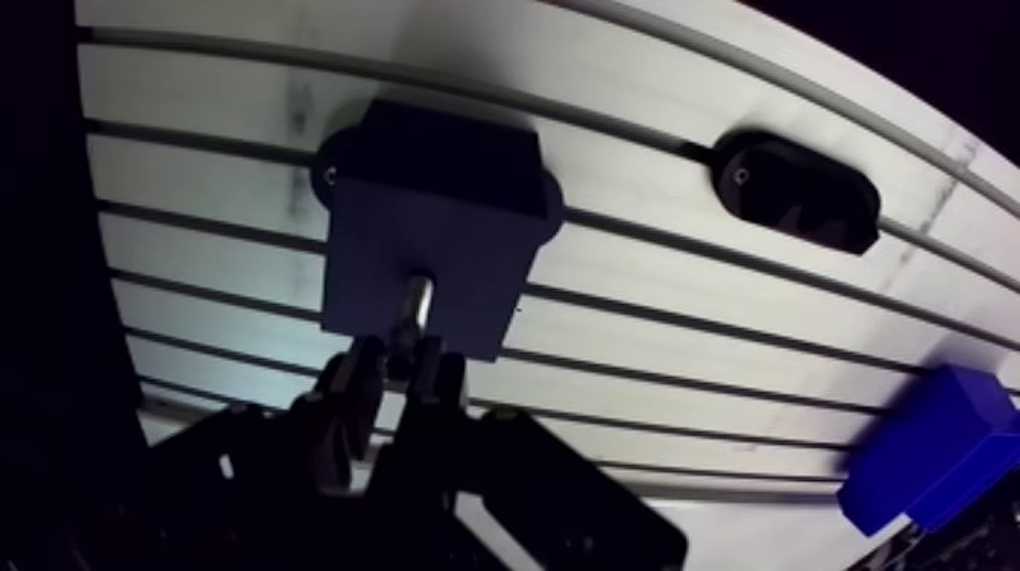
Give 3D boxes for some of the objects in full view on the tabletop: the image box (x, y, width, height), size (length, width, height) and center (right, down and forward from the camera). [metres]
1. black oval plastic part: [710, 131, 170, 124]; [0.100, 0.038, 0.038]; [0.145, -0.045, 0.248] m

